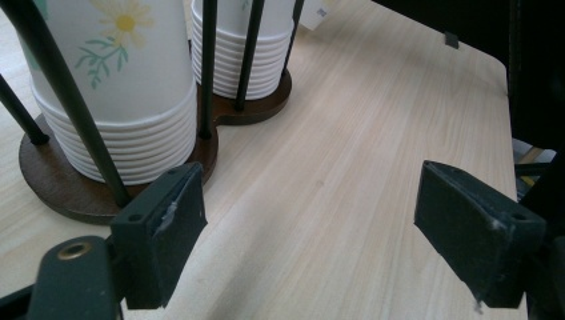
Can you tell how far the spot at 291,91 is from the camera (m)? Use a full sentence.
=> From the viewpoint of this photo, the spot at 291,91 is 0.265 m away.
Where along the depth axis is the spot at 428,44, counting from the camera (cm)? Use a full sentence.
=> The camera sees the spot at 428,44 at a depth of 42.1 cm.
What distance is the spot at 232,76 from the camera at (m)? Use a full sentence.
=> The camera is separated from the spot at 232,76 by 0.203 m.
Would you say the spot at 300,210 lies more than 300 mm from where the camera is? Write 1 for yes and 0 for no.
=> 0
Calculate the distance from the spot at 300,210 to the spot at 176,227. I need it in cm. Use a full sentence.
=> Measured point to point, the spot at 300,210 and the spot at 176,227 are 11.9 cm apart.
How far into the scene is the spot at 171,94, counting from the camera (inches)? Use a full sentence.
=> Relative to the camera, the spot at 171,94 sits at a depth of 5.2 in.
